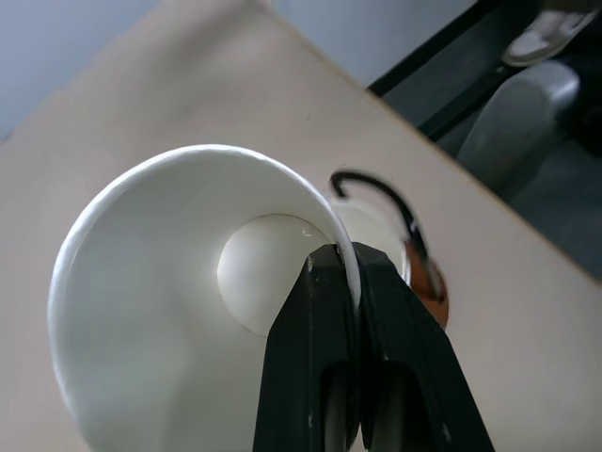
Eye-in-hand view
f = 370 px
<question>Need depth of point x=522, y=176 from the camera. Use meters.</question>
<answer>0.400 meters.</answer>
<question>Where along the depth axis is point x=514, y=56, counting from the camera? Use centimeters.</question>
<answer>89.4 centimeters.</answer>
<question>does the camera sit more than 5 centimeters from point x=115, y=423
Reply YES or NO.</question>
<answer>YES.</answer>
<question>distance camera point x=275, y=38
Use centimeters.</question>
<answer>41.0 centimeters.</answer>
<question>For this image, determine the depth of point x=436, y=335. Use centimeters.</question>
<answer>6.2 centimeters.</answer>
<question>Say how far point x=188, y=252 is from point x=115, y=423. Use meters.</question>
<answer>0.055 meters.</answer>
